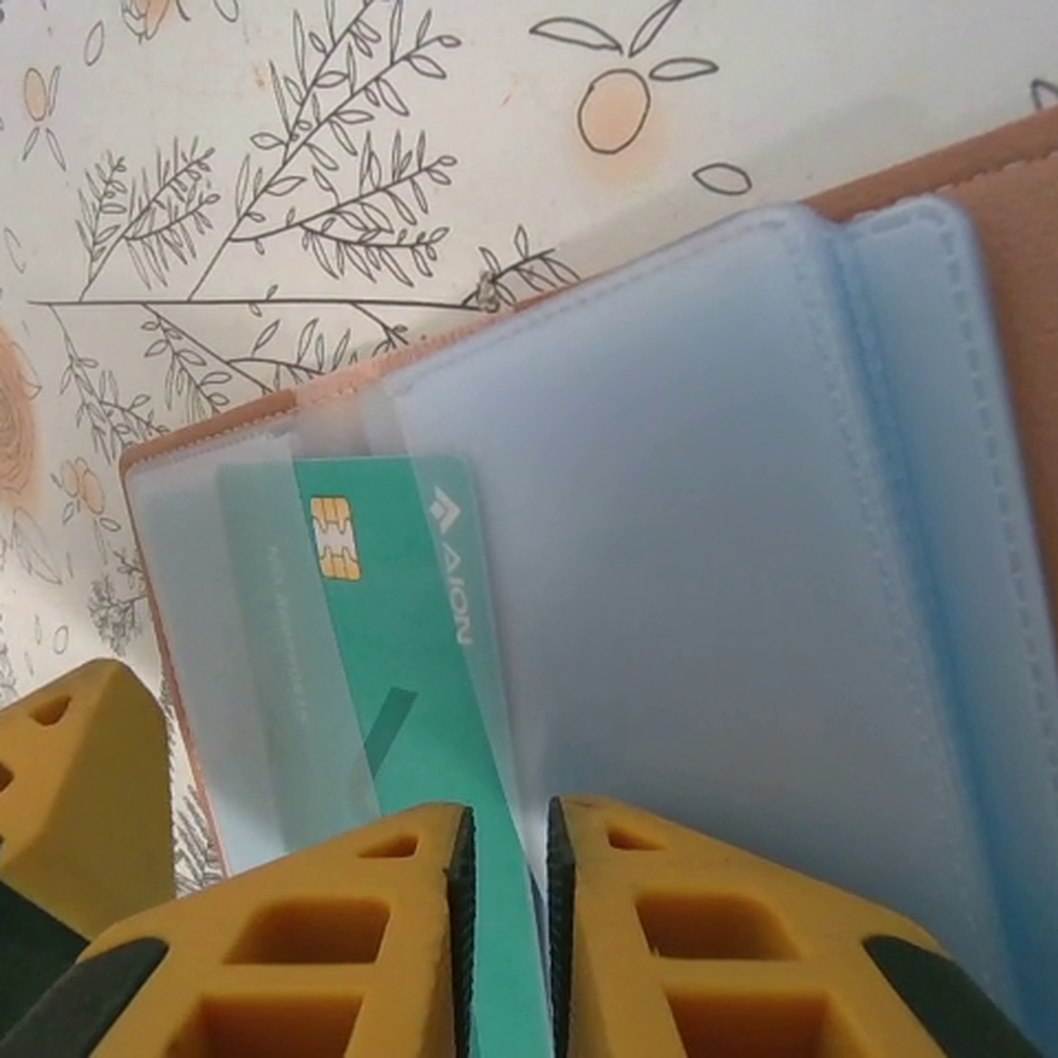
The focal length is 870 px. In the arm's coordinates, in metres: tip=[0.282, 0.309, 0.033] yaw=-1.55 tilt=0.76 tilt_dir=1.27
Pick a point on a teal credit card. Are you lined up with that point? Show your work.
Teal credit card: pixel (386, 629)
Where the gripper would land, going straight down: (560, 811)
Error right in the image ≈ -0.028 m
Error up in the image ≈ 0.016 m
Image right, in the arm's axes = (cos(yaw), sin(yaw)) = (cos(-1.55), sin(-1.55)) = (0.021, -1.000)
Image up, in the arm's axes = (-sin(yaw), cos(yaw)) = (1.000, 0.021)
Move = error right × image right + error up × image up = -0.028 × (0.021, -1.000) + 0.016 × (1.000, 0.021) = (0.015, 0.028) m
Target = tip + move = (0.282, 0.309) + (0.015, 0.028) = (0.297, 0.337) m
Distance to move = √(0.015² + 0.028²) = 0.032 m
Lined up (within 0.02 m)? 0.032 ≥ 0.02, so no
